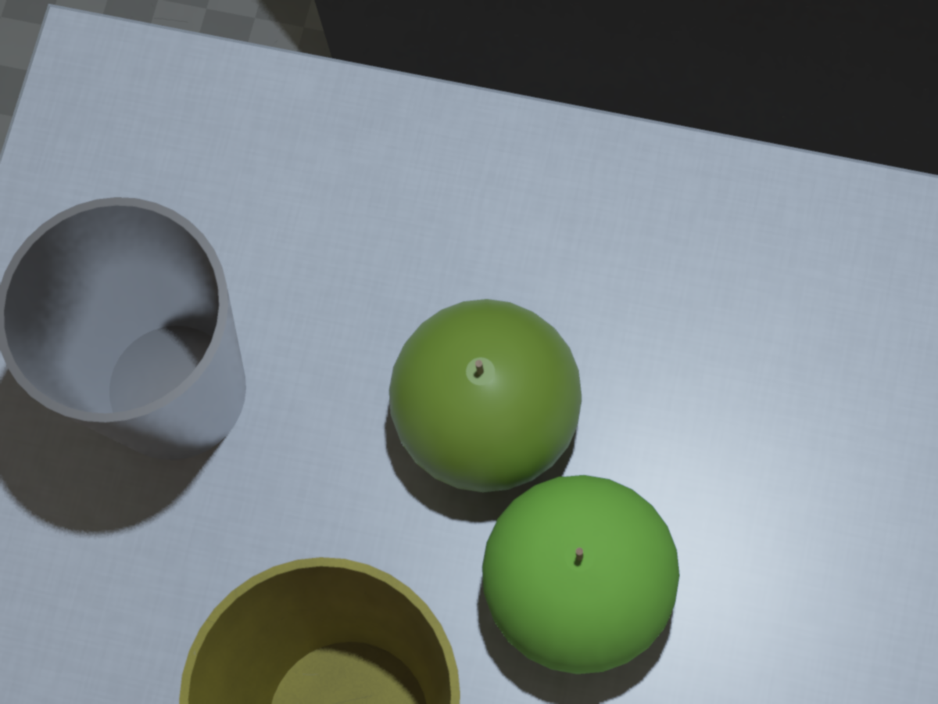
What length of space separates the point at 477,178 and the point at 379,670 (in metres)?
0.20

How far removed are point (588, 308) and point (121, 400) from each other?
0.593 feet

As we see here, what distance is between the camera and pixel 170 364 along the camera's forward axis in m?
0.76

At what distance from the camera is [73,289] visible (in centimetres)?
71.2

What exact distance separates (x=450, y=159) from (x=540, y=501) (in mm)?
162

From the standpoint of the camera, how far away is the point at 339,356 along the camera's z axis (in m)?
0.77

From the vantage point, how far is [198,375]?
65.7cm

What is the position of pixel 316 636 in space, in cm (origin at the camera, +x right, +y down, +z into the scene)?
(-5.5, 10.2, 71.9)

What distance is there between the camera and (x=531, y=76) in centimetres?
134.4

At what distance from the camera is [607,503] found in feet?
2.24

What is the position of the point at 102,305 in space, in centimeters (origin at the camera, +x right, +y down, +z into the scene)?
(-13.4, -1.7, 73.3)

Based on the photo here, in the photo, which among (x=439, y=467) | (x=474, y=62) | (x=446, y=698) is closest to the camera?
(x=446, y=698)

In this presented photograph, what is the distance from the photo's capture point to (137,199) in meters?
0.68

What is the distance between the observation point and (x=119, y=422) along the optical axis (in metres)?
0.66

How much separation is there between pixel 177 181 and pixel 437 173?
0.10 m

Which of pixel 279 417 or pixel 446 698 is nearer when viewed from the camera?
pixel 446 698

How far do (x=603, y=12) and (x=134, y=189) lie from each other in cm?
50.7

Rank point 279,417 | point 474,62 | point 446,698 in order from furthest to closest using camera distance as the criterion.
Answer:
point 474,62
point 279,417
point 446,698

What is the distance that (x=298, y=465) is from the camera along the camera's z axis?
0.75 m

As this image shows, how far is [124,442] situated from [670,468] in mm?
200

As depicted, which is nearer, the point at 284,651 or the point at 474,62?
the point at 284,651

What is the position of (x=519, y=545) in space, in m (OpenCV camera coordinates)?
(0.017, 0.066, 0.681)
